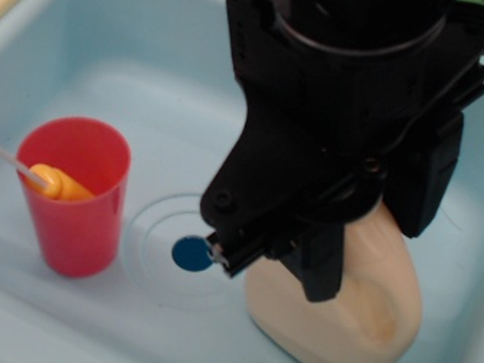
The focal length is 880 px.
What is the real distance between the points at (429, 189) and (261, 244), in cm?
6.0
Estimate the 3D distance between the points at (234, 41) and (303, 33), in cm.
4.7
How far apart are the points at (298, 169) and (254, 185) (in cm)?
1.2
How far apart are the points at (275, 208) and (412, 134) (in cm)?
5.0
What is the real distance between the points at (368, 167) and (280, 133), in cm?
3.3
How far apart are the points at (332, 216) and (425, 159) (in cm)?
3.9
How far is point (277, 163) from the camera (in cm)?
22.9
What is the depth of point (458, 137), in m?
0.251
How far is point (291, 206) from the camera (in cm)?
23.4
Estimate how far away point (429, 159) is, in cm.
25.2
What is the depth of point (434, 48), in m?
0.245
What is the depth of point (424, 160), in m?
0.255
